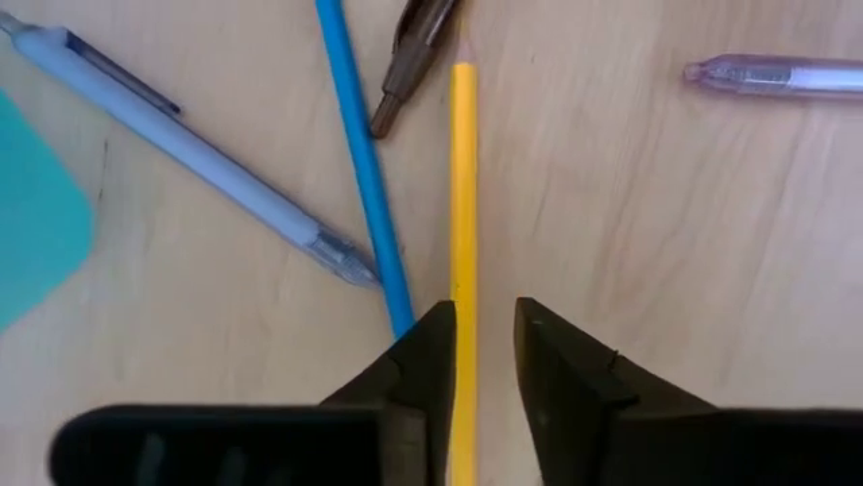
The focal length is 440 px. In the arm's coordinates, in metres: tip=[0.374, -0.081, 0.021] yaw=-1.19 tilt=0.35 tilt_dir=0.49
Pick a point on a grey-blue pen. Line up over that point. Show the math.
Grey-blue pen: pixel (51, 46)
Spot straight below the gripper: (473, 313)
Error right in the picture: about -0.123 m
Error up in the picture: about 0.078 m
Picture right, in the arm's axes = (cos(yaw), sin(yaw)) = (cos(-1.19), sin(-1.19)) = (0.372, -0.928)
Picture up, in the arm's axes = (-sin(yaw), cos(yaw)) = (0.928, 0.372)
Move = error right * picture right + error up * picture up = -0.123 * (0.372, -0.928) + 0.078 * (0.928, 0.372) = (0.027, 0.143) m
Target = tip + move = (0.374, -0.081) + (0.027, 0.143) = (0.401, 0.062) m
Length of the move = sqrt(0.027^2 + 0.143^2) = 0.146 m
Lined up before moving (within 0.02 m)? 0.146 >= 0.02, so no
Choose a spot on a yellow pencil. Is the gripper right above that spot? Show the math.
Yellow pencil: pixel (463, 168)
Spot straight below the gripper: (473, 313)
Error right in the picture: about -0.004 m
Error up in the picture: about 0.042 m
Picture right, in the arm's axes = (cos(yaw), sin(yaw)) = (cos(-1.19), sin(-1.19)) = (0.372, -0.928)
Picture up, in the arm's axes = (-sin(yaw), cos(yaw)) = (0.928, 0.372)
Move = error right * picture right + error up * picture up = -0.004 * (0.372, -0.928) + 0.042 * (0.928, 0.372) = (0.037, 0.019) m
Target = tip + move = (0.374, -0.081) + (0.037, 0.019) = (0.411, -0.062) m
Length of the move = sqrt(0.037^2 + 0.019^2) = 0.042 m
Lined up (within 0.02 m)? 0.042 >= 0.02, so no
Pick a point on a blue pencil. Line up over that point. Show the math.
Blue pencil: pixel (379, 218)
Spot straight below the gripper: (473, 313)
Error right in the picture: about -0.027 m
Error up in the picture: about 0.028 m
Picture right, in the arm's axes = (cos(yaw), sin(yaw)) = (cos(-1.19), sin(-1.19)) = (0.372, -0.928)
Picture up, in the arm's axes = (-sin(yaw), cos(yaw)) = (0.928, 0.372)
Move = error right * picture right + error up * picture up = -0.027 * (0.372, -0.928) + 0.028 * (0.928, 0.372) = (0.016, 0.035) m
Target = tip + move = (0.374, -0.081) + (0.016, 0.035) = (0.390, -0.046) m
Length of the move = sqrt(0.016^2 + 0.035^2) = 0.038 m
Lined up before moving (within 0.02 m)? 0.038 >= 0.02, so no
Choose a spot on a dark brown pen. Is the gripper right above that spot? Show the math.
Dark brown pen: pixel (424, 27)
Spot straight below the gripper: (473, 313)
Error right in the picture: about -0.014 m
Error up in the picture: about 0.083 m
Picture right, in the arm's axes = (cos(yaw), sin(yaw)) = (cos(-1.19), sin(-1.19)) = (0.372, -0.928)
Picture up, in the arm's axes = (-sin(yaw), cos(yaw)) = (0.928, 0.372)
Move = error right * picture right + error up * picture up = -0.014 * (0.372, -0.928) + 0.083 * (0.928, 0.372) = (0.072, 0.044) m
Target = tip + move = (0.374, -0.081) + (0.072, 0.044) = (0.446, -0.037) m
Length of the move = sqrt(0.072^2 + 0.044^2) = 0.084 m
Lined up (within 0.02 m)? 0.084 >= 0.02, so no
